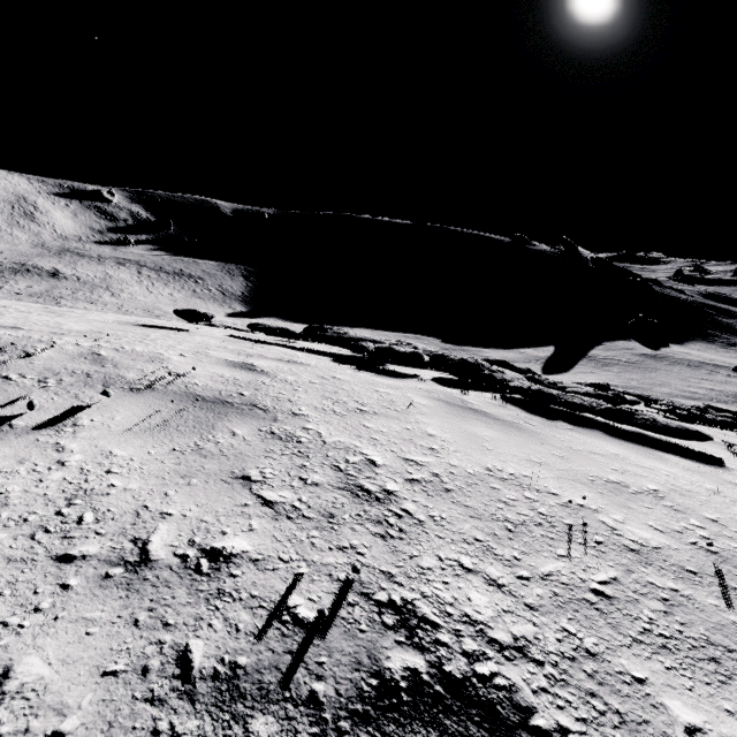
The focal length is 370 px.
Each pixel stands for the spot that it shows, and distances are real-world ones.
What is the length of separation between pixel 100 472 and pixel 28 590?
640 mm

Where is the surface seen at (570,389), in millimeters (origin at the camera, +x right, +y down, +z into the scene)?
(4272, 450, 7789)

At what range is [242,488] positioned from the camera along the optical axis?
5.71 ft

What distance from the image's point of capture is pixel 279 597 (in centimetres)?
122

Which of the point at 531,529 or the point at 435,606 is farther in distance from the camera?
the point at 531,529

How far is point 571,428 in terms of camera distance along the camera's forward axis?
160 inches

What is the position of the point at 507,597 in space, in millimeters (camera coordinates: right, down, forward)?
(530, 872, 1406)

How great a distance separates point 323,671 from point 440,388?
13.1ft

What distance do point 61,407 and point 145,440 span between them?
65 cm

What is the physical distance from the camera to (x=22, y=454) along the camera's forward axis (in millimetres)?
1678

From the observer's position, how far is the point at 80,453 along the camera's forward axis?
1769 millimetres

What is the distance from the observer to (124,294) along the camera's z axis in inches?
2173

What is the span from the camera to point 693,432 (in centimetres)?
416

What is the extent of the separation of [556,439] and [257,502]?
2.92 metres

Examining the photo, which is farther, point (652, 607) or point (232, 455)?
point (232, 455)

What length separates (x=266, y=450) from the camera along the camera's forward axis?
2.13 m

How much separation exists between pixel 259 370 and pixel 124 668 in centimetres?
295

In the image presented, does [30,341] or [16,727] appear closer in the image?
[16,727]

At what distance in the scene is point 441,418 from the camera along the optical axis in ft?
11.0

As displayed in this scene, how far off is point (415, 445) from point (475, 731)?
5.62ft

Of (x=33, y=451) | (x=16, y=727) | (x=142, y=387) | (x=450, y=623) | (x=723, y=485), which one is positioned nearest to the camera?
(x=16, y=727)

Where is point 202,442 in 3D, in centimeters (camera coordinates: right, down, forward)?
(-94, 42, 208)

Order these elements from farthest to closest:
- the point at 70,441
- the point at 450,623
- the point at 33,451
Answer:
the point at 70,441
the point at 33,451
the point at 450,623
